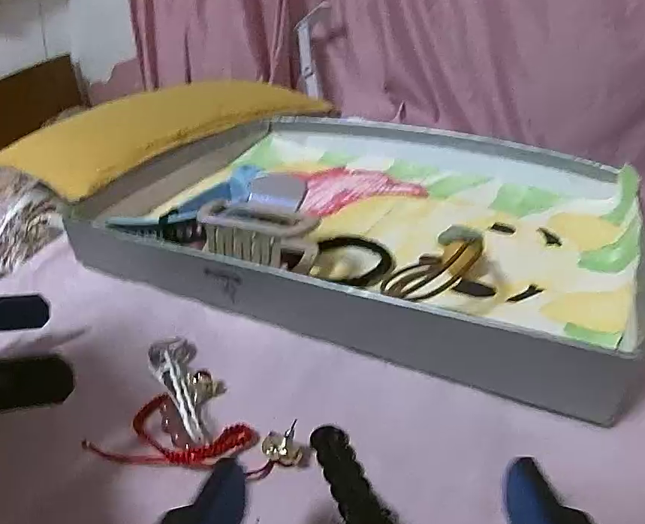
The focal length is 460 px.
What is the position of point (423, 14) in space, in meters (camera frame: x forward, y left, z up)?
(1.204, -0.271, 0.745)

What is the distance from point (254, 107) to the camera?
0.855 m

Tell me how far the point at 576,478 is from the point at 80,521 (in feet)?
0.614

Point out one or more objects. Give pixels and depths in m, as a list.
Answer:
- gold earring (282,446): 0.155 m
- black hair clip (357,495): 0.135 m
- grey tray (444,352): 0.172 m

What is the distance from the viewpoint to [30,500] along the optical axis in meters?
0.145

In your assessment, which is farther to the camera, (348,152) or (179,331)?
(348,152)

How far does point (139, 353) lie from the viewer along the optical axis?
21.7 cm

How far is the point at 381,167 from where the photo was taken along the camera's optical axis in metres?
0.398

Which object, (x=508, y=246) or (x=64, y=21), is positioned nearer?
(x=508, y=246)

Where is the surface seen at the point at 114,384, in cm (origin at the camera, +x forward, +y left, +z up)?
(20.0, 10.1, -5.4)

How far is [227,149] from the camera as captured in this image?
43.6 cm

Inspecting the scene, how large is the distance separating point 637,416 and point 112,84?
2685 mm

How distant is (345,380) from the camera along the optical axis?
18.9 cm

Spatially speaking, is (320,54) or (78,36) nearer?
(320,54)

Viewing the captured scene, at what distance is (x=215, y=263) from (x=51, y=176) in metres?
0.548

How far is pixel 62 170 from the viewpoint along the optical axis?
0.608m

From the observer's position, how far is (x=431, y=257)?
0.257 meters

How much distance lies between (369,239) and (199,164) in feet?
0.671
